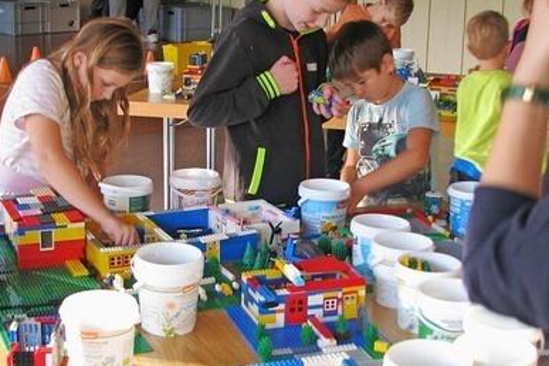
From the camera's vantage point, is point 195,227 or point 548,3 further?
point 195,227

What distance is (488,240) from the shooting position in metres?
1.01

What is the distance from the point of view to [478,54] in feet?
13.4

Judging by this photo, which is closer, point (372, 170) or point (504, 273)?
point (504, 273)

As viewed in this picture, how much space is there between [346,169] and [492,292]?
1.95 m

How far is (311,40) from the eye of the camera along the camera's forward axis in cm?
279

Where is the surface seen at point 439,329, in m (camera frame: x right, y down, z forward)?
(0.29, 0.26, 1.60)

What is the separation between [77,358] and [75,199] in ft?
2.54

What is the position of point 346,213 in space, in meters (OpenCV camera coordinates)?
(0.19, 0.08, 2.37)

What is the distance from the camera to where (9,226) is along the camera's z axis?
2.15 m

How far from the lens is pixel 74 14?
35.3ft

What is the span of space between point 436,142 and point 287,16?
1.94 m

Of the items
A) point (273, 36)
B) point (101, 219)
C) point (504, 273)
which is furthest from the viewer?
point (273, 36)

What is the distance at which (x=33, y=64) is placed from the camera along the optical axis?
2.50 m

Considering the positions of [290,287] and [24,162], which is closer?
[290,287]

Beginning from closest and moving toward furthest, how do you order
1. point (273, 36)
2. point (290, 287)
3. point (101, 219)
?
point (290, 287) < point (101, 219) < point (273, 36)

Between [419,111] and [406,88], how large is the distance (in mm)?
97

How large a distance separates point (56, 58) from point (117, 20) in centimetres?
21

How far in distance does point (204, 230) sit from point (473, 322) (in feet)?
2.92

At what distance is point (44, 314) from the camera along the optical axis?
1.80 metres

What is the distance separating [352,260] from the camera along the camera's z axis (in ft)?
6.81

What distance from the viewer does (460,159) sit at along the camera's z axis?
3.02 metres

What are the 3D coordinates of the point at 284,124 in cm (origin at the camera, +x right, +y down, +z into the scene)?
(3, -18, 274)
